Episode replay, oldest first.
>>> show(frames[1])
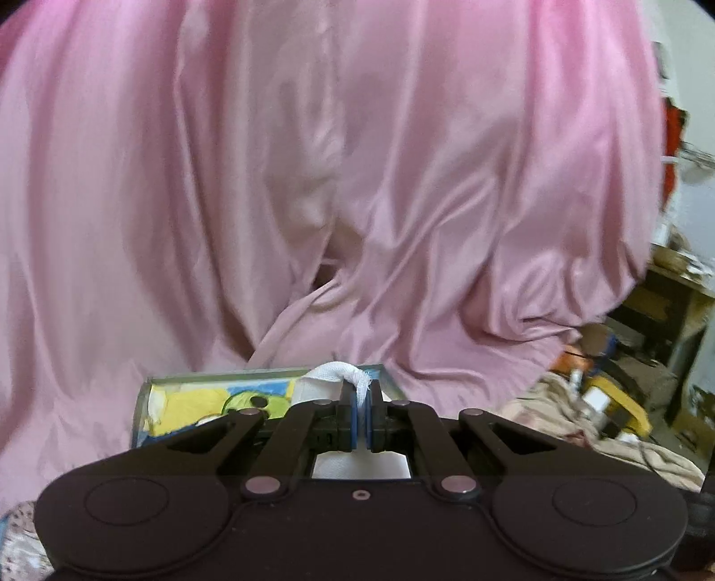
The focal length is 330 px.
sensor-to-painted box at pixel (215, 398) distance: 42.1 cm
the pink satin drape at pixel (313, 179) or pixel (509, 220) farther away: pixel (509, 220)
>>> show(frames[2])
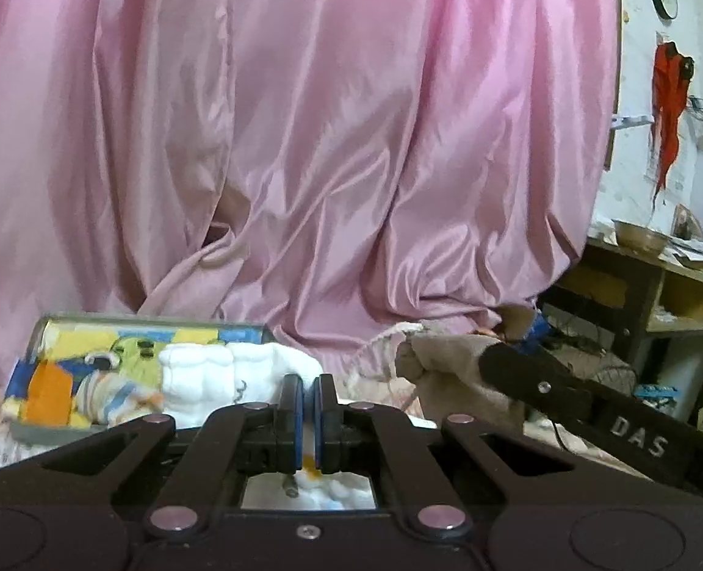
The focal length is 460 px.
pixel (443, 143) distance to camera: 75.8 cm
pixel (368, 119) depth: 73.4 cm
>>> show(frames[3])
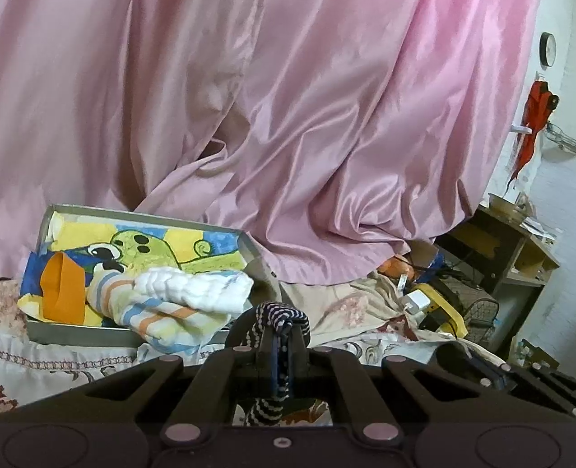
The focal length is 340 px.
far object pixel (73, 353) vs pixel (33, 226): pixel (33, 226)
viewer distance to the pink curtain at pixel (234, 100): 53.9 cm
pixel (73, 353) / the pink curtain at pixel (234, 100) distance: 45.2 cm
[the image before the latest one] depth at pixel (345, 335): 74.7 cm
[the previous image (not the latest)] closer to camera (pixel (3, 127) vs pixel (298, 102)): pixel (3, 127)
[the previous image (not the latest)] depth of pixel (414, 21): 68.5 cm
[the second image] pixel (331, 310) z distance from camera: 81.6 cm
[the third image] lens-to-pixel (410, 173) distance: 80.2 cm
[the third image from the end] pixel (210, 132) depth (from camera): 34.7 cm
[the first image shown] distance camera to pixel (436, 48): 41.0 cm
